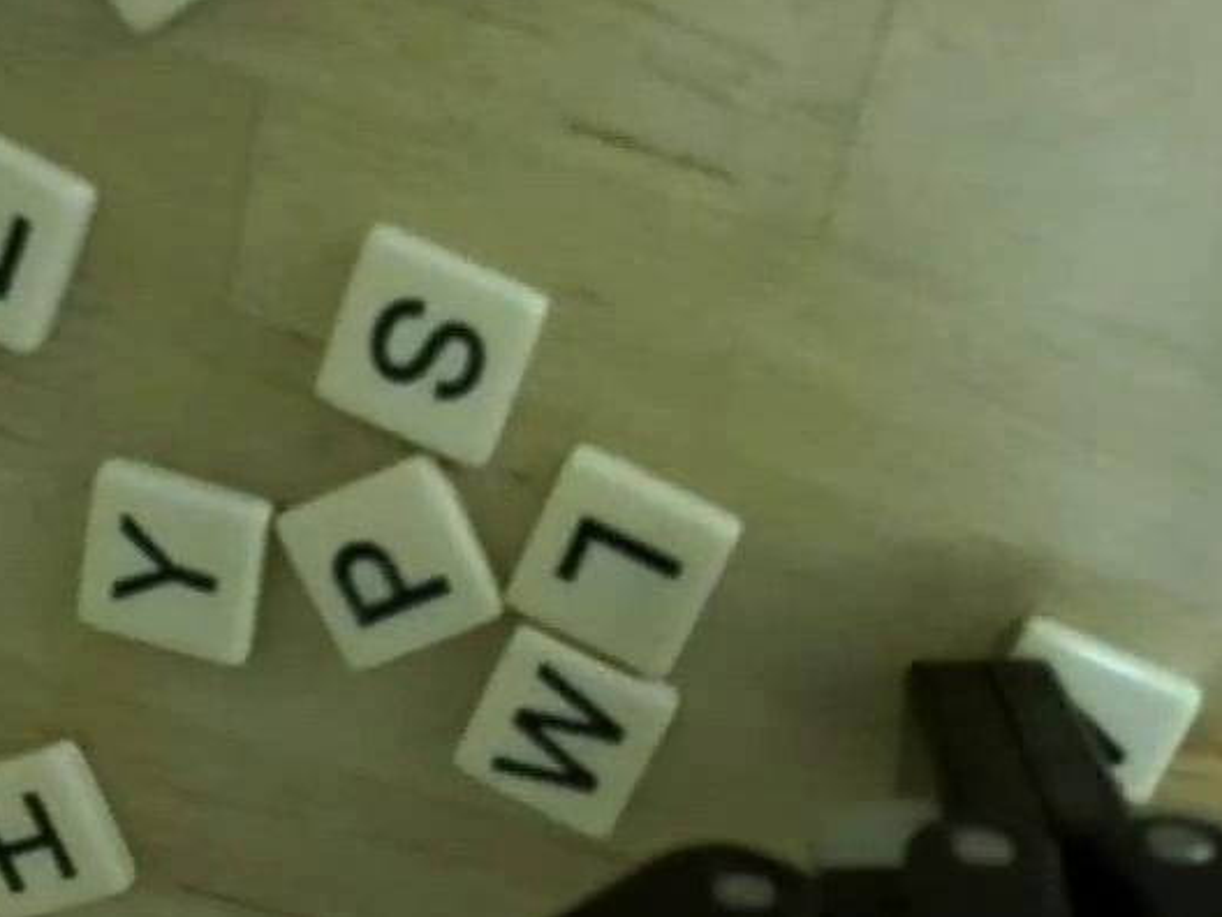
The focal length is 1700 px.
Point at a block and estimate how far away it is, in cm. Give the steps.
Pixel: (431, 346)
Edge pixels: (340, 308), (519, 383)
Apparent size = √((519 - 340)² + (383 - 308)²) = 194 px
Physical size ≈ 1.9 cm
Depth = focal length × physical size / apparent size = 1700 × 1.9 / 194 = 16.6 cm
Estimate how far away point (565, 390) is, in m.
0.170
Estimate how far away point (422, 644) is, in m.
0.178
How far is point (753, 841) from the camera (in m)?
0.185
